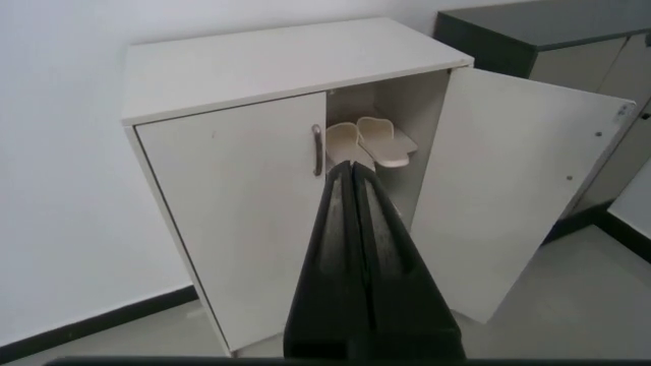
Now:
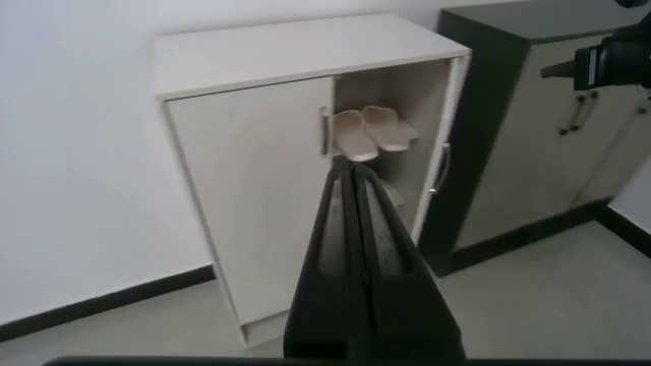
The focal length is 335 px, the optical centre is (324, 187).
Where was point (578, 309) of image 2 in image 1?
[580, 319]
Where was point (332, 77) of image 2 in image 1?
[324, 93]
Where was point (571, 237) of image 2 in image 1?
[570, 243]
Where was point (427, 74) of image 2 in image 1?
[426, 84]
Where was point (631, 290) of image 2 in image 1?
[632, 297]
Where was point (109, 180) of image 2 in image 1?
[85, 200]
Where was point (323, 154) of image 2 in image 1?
[317, 174]
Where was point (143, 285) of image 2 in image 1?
[127, 306]
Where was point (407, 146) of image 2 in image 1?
[406, 162]
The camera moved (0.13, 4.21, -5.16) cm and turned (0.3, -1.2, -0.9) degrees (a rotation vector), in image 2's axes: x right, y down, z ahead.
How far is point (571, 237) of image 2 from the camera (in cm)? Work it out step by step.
Same point in image 1: (570, 243)
Lens distortion: small
With the camera's turn undone = (570, 243) rotated by (-0.3, 1.2, 0.9) degrees = (580, 250)
Disparity in y = 250 - 237 = 13 px
Pixels from centre = 250 - 187 = 63 px
Depth = (focal length * move down - pixels from centre * move ahead) / disparity = (335 * 4.21 - 63 * (-5.16)) / 13 = (1410.35 - (-325.08)) / 13 = 1735.43 / 13 = 133.5 cm
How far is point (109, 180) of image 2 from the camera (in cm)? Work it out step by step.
Same point in image 1: (85, 200)
Lens distortion: small
With the camera's turn undone = (85, 200) rotated by (-0.3, 1.2, 0.9) degrees = (95, 198)
Disparity in y = 198 - 180 = 18 px
Pixels from centre = 198 - 187 = 11 px
Depth = (focal length * move down - pixels from centre * move ahead) / disparity = (335 * 4.21 - 11 * (-5.16)) / 18 = (1410.35 - (-56.76)) / 18 = 1467.11 / 18 = 81.5 cm
